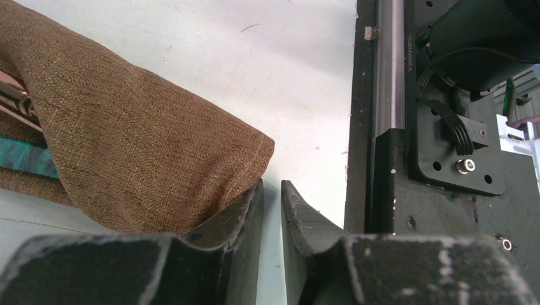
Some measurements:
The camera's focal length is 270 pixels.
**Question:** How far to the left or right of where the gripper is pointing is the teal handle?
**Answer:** Left by 9.8 centimetres.

